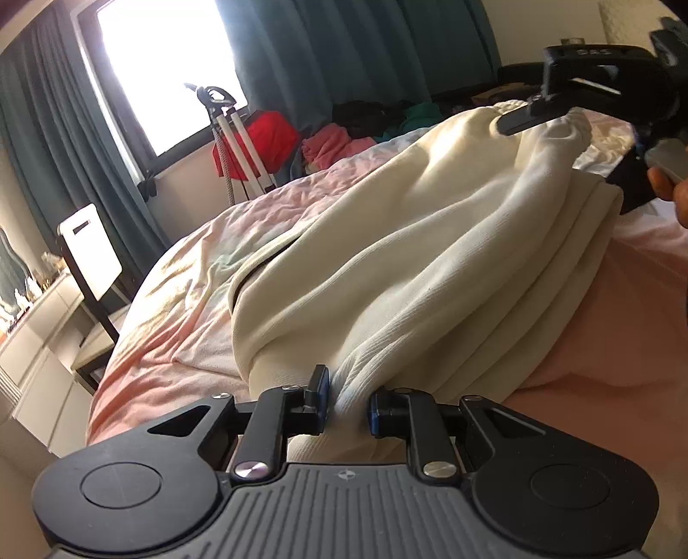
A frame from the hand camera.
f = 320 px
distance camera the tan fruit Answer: This photo doesn't show any tan fruit.
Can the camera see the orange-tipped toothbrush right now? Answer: no
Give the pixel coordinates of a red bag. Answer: (267, 138)
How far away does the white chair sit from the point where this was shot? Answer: around 1.00 m
